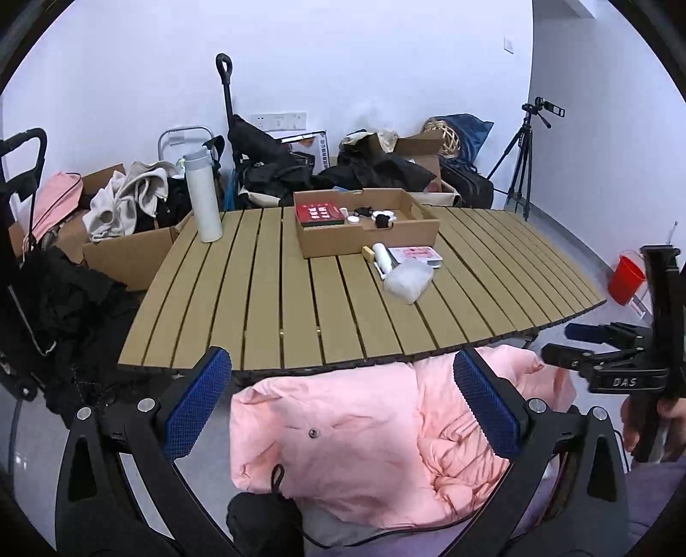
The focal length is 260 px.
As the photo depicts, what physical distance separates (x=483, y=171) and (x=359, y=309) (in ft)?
4.417

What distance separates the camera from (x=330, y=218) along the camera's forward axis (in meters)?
0.597

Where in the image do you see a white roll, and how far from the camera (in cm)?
(383, 256), 51.1 cm

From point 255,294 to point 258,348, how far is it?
0.386 ft

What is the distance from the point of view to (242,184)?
777 millimetres

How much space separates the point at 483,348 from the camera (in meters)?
0.364

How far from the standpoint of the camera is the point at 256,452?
276 mm

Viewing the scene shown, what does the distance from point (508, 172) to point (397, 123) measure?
2.510 feet

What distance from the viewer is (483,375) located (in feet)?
0.263

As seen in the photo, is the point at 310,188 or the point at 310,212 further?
the point at 310,188

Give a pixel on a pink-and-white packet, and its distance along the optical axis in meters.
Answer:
(415, 254), 0.533 meters

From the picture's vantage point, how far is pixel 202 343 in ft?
1.160

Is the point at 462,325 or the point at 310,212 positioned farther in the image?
the point at 310,212

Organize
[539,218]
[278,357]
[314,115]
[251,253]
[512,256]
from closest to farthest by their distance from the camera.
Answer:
[278,357] < [251,253] < [512,256] < [314,115] < [539,218]

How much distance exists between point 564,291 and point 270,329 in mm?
680

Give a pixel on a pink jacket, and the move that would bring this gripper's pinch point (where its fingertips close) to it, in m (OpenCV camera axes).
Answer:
[365, 441], offset (0.025, 0.135, 0.098)

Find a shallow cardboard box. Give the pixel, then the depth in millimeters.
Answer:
(369, 240), 536 millimeters

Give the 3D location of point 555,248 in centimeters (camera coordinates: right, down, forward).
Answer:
(71.0, -8.3, 65.6)

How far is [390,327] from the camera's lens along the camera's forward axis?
399 millimetres

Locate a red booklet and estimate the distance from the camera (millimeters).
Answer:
(320,213), 620 millimeters

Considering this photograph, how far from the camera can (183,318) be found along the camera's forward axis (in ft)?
1.274

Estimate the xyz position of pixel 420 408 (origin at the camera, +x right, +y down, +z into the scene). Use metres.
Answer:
(0.107, 0.179, 0.307)

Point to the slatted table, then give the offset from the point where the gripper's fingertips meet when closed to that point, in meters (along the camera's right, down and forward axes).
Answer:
(266,309), offset (-0.120, 0.022, 0.288)
